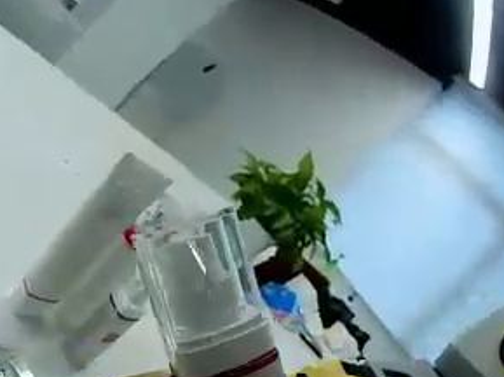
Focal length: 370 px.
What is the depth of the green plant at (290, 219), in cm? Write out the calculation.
Real span ≈ 30.4 cm
Edges: (277, 166), (301, 263)
Span in pixels = √((301 − 277)² + (263 − 166)²) = 100 px
Depth = focal length × real span ÷ span in pixels = 370 × 30.4 ÷ 100 = 112.5 cm
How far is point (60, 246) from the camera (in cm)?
27.6
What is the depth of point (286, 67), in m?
2.88
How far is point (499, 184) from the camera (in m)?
1.97
